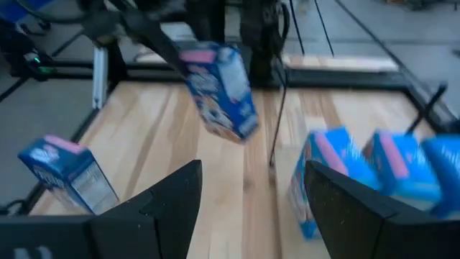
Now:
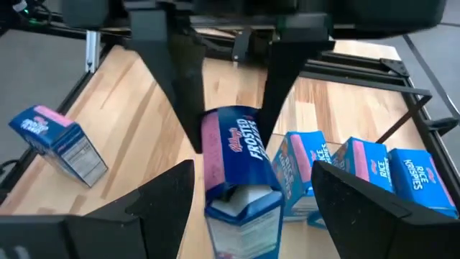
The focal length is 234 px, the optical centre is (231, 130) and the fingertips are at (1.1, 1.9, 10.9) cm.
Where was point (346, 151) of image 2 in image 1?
[374, 147]
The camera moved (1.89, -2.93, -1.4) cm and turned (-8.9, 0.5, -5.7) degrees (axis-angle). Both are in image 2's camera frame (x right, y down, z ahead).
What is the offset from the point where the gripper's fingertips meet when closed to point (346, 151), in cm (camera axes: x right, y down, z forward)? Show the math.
Match in image 1: (374, 147)
Lens distortion: small
Corrected for the turn = (374, 147) rotated by (8.9, -0.5, 5.7) degrees = (370, 125)
Shift in y = 125 − 151 = -26 px
Pixels from centre = 125 − 130 = -5 px
Depth = (focal length × move down − pixels from centre × move ahead) / shift = (234 × (-2.93) − (-5) × (-1.4)) / (-26) = (-685.62 − 7) / (-26) = -692.62 / (-26) = 26.6 cm
Right of the camera = (x − centre x) × depth / focal length = (346 − 231) × 26.6 / 234 = 13.1 cm
Down from the camera = (y − centre y) × depth / focal length = (151 − 130) × 26.6 / 234 = 2.4 cm
From the fingertips = (right, down, depth) − fingertips = (13.1, 2.4, 26.6) − (1.1, 1.9, 10.9) = (12.0, 0.5, 15.7) cm
Between the fingers? no
